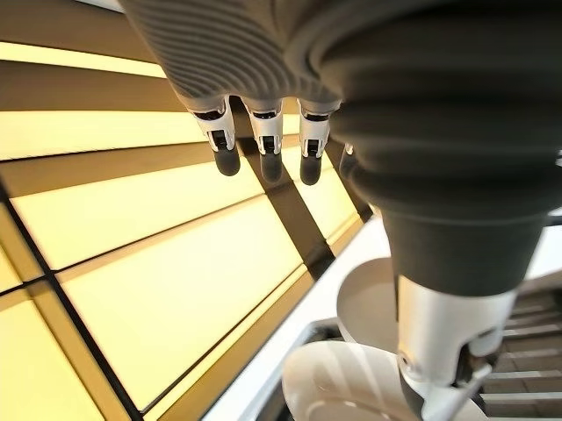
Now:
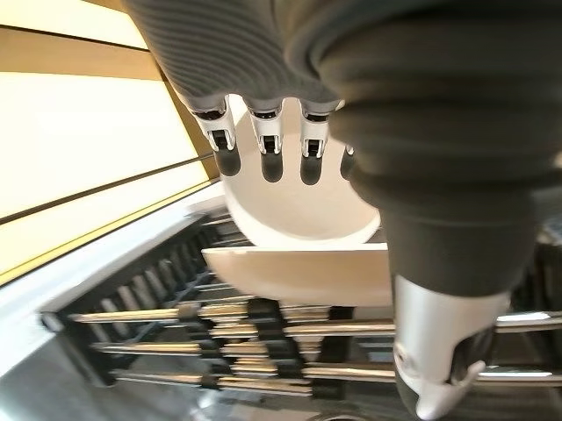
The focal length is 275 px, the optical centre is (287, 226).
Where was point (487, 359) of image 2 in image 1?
on the gripper
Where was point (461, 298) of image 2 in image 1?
on the gripper
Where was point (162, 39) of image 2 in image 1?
on the gripper
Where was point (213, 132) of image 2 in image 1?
on the gripper
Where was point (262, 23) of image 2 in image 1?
on the gripper
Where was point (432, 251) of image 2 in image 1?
on the gripper
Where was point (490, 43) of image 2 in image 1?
on the gripper
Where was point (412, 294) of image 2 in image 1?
on the gripper
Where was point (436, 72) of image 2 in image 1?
on the gripper
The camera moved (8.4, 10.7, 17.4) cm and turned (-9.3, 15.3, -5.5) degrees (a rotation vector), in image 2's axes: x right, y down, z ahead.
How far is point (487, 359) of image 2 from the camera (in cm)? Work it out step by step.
Same point in image 1: it moves with the camera, so can't triangulate
Depth by eye ≈ 7.1 cm
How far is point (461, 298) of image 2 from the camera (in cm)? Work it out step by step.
Same point in image 1: it moves with the camera, so can't triangulate
Depth by eye ≈ 6.0 cm
